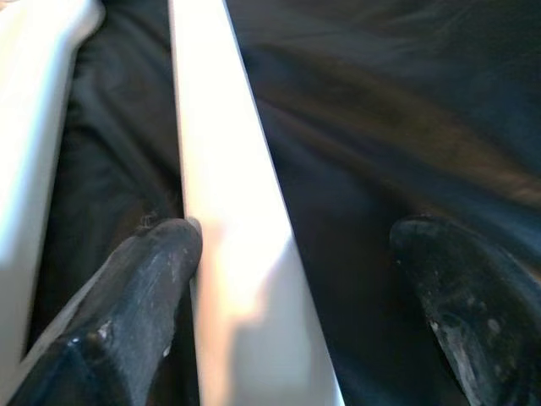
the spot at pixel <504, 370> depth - 61 mm
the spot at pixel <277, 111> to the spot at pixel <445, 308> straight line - 105 mm
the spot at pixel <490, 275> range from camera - 65 mm
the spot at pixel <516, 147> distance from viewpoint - 113 mm
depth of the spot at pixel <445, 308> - 76 mm
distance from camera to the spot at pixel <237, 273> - 100 mm
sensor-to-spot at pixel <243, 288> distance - 97 mm
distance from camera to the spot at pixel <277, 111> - 151 mm
